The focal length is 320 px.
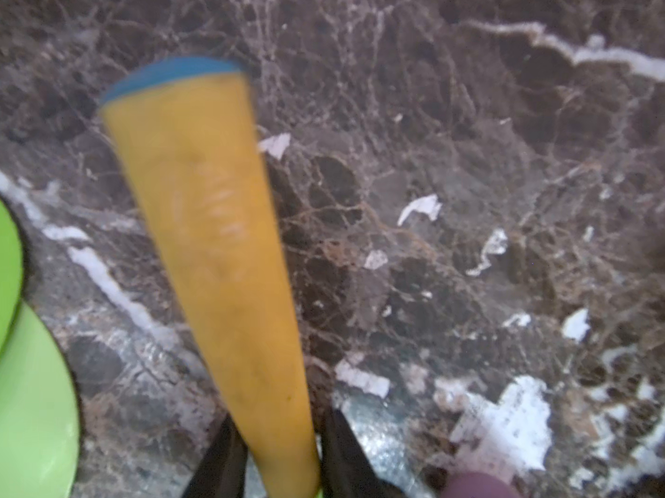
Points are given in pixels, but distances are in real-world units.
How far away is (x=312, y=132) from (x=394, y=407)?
3.22 inches

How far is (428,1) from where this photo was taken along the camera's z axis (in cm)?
8.7

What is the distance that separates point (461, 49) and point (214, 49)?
6.6 cm

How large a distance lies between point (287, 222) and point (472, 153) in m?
0.055

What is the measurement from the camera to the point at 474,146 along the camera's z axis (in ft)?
0.314

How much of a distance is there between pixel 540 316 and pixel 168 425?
118 mm

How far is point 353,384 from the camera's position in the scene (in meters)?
0.099

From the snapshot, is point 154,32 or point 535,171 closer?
point 154,32

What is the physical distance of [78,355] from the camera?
0.082m

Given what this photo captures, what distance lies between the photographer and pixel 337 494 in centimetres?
6.9

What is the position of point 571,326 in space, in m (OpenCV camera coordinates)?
(0.072, 0.022, 0.111)

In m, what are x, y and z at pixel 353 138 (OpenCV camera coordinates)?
(0.005, -0.028, 0.089)

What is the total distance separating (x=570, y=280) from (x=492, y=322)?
0.086 ft

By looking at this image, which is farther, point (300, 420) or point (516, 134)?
point (516, 134)

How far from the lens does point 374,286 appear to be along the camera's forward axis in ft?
0.315

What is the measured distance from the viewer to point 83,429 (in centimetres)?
8.5

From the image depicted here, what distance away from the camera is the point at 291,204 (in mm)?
88

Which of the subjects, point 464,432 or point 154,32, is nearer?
point 154,32

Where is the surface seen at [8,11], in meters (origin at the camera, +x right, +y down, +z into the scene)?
(-0.080, -0.056, 0.067)

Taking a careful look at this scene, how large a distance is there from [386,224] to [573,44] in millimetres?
67

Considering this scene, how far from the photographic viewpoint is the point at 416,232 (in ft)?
0.315
